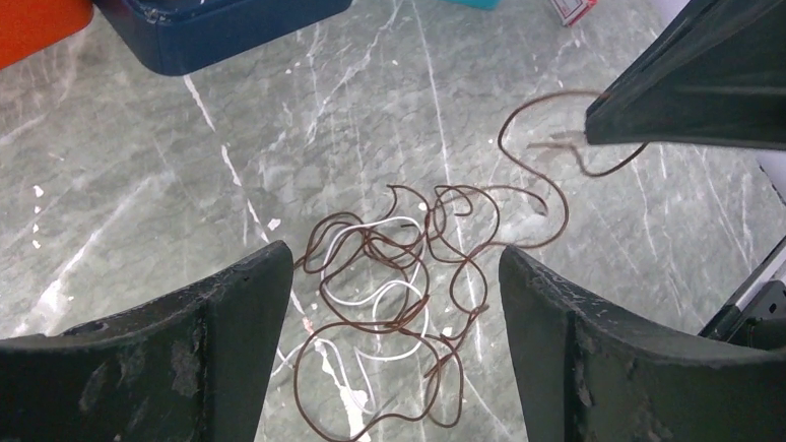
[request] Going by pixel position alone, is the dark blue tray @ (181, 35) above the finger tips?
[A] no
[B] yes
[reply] [B]
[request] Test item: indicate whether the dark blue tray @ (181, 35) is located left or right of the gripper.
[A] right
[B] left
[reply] [B]
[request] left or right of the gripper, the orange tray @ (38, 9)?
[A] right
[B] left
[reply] [B]
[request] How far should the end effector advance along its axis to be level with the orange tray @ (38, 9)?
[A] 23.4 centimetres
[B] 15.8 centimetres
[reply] [B]
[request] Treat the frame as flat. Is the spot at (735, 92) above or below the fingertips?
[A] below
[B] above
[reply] [B]
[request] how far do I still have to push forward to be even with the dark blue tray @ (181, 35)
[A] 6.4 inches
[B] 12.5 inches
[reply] [A]
